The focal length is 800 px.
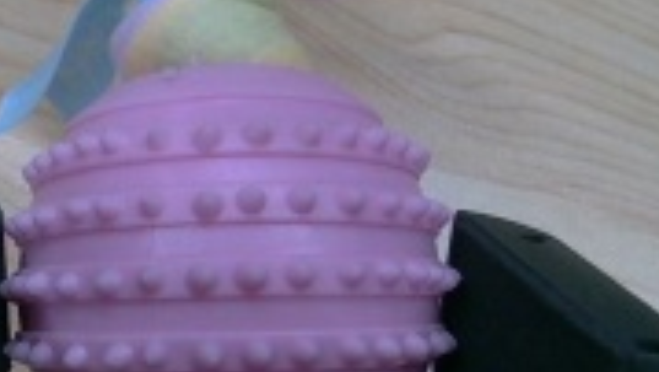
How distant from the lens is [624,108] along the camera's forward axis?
211 mm

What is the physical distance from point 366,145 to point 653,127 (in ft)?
0.465

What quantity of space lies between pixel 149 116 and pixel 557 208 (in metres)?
0.132

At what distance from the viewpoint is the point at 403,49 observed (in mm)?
207

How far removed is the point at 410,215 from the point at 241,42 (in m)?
0.029

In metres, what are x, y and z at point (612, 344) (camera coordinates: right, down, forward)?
(0.025, 0.014, 0.077)

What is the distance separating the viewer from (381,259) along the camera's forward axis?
86 millimetres

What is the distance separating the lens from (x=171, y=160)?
8.1 centimetres

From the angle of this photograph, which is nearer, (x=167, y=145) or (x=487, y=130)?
(x=167, y=145)

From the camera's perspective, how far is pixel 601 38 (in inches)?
8.62

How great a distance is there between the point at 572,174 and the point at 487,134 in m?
0.021

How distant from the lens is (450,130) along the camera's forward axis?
0.200 m

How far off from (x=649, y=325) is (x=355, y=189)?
30mm

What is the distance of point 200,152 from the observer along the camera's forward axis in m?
0.081

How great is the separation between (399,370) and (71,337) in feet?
0.116

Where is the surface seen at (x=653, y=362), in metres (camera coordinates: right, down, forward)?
(0.027, 0.015, 0.075)

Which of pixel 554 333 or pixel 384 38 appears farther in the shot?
pixel 384 38

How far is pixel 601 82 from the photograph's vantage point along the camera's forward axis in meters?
0.213

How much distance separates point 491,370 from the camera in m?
0.094

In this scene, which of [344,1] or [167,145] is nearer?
[167,145]

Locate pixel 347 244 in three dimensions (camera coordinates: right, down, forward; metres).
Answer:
(0.002, 0.006, 0.084)
